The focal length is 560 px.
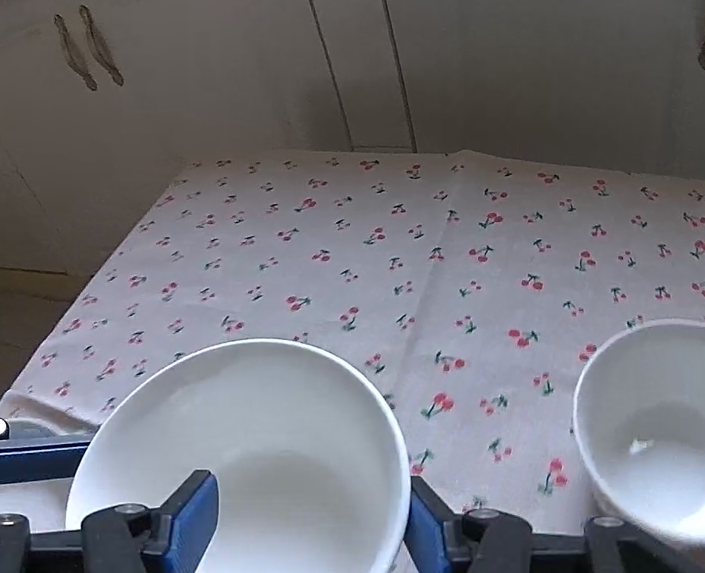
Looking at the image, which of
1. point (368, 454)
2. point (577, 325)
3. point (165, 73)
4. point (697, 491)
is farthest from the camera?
point (165, 73)

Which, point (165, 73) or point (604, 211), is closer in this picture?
point (604, 211)

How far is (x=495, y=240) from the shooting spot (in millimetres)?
377

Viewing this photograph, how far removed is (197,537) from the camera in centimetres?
10.8

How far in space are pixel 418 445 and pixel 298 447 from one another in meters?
0.13

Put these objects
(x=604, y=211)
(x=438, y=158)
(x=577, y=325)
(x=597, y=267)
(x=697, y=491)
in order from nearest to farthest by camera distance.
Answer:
(x=697, y=491), (x=577, y=325), (x=597, y=267), (x=604, y=211), (x=438, y=158)

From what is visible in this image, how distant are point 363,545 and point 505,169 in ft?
1.15

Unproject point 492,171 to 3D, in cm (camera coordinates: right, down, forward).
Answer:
(10.9, -9.1, 42.8)

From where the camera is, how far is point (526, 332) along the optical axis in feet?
1.05

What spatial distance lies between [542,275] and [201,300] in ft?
0.78

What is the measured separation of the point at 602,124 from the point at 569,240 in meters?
0.30

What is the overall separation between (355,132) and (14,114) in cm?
65.8

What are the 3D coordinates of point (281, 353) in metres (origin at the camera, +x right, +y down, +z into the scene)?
(-0.021, 0.020, 0.165)

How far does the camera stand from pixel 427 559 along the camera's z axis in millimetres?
100

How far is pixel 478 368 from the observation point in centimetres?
30.9

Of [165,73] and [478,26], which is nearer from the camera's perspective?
[478,26]

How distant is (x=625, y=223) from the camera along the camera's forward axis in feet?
1.19

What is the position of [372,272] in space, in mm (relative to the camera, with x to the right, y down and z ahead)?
(13, -9, 380)

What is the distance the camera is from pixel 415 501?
4.70 inches

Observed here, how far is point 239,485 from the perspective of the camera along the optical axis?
16.6 centimetres

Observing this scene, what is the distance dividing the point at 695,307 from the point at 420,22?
426 millimetres

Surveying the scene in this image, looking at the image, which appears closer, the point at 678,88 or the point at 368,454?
the point at 368,454

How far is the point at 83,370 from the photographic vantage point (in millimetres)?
381
